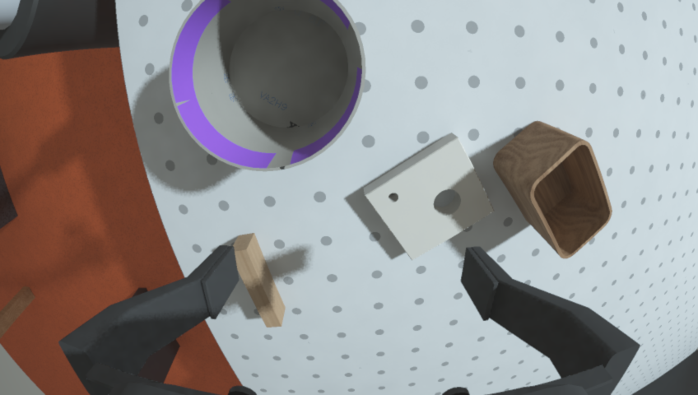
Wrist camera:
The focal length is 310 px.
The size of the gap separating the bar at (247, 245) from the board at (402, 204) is 3.0 in.
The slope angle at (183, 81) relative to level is 86 degrees.
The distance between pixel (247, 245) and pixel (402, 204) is 3.7 in.
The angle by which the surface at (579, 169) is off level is 90 degrees.
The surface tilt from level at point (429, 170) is 0 degrees.
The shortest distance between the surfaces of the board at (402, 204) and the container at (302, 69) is 1.8 in.
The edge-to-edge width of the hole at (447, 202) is 0.7 in.
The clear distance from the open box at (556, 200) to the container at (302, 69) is 3.7 in.
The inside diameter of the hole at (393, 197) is 0.2 in.
